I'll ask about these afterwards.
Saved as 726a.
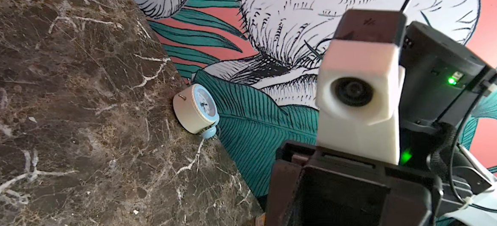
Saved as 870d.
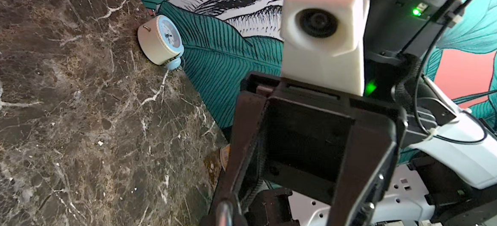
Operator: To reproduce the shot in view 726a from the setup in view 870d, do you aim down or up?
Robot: Up
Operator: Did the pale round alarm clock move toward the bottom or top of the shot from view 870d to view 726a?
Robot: Bottom
